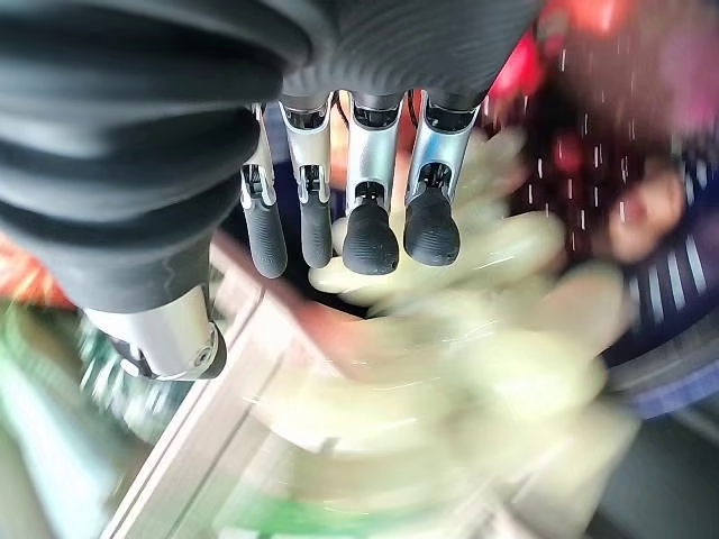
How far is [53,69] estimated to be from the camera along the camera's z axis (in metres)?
0.035

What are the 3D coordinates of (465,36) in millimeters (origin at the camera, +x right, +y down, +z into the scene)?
(24, -49, 71)

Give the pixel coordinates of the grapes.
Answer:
(449, 371)

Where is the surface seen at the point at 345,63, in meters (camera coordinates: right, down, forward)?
(0.001, -0.044, 0.070)

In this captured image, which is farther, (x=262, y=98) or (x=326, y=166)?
(x=326, y=166)

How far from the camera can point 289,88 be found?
0.081 meters

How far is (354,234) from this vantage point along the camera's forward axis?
0.400ft

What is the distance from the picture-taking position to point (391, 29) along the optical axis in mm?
65

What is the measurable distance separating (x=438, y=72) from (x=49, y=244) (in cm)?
7.9

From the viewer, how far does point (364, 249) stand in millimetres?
117

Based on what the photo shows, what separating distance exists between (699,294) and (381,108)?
0.892 feet

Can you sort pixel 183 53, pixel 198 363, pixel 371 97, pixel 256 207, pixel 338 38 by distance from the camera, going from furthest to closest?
1. pixel 256 207
2. pixel 371 97
3. pixel 198 363
4. pixel 338 38
5. pixel 183 53

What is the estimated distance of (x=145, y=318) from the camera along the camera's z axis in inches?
2.80

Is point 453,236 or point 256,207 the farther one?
point 256,207

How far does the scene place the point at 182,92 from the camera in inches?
1.71

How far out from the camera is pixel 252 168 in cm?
13.1

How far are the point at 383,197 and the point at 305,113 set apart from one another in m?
0.043
